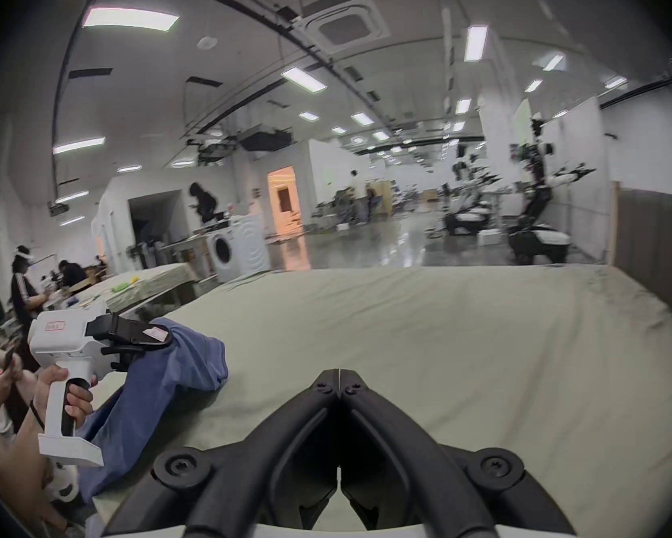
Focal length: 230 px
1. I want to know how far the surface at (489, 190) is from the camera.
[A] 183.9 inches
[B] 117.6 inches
[B]
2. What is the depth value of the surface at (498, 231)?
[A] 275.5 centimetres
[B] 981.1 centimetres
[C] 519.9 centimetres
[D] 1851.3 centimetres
[A]
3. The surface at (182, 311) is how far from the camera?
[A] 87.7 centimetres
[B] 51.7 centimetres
[A]
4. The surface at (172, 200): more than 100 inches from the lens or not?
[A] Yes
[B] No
[A]
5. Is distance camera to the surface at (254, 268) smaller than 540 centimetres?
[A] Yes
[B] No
[A]
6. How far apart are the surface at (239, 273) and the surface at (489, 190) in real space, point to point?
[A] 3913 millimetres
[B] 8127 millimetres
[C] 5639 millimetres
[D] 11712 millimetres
[A]
